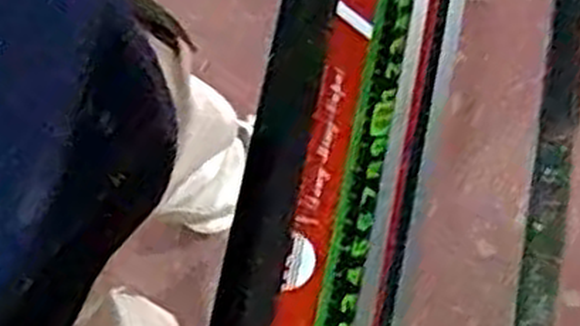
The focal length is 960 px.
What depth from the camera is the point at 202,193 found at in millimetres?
1070

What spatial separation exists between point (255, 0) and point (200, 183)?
61.6 cm

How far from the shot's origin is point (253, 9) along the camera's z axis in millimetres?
1580

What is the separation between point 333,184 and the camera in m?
0.356

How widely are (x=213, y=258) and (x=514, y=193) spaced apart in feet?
1.478

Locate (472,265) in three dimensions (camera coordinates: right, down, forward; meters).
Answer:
(0.272, 0.153, 1.399)

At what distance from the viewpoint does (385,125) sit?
1.163ft

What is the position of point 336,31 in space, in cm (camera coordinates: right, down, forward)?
(1.9, -5.2, 38.1)

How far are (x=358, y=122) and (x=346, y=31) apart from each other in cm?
4.1

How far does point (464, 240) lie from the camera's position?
4.629 feet

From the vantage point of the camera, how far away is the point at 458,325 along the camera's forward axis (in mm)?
1389

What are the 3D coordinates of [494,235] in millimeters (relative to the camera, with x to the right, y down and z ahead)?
(304, 109, 1399)

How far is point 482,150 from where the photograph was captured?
1.411m

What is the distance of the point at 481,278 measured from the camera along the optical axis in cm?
139.1

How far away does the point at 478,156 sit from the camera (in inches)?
55.69
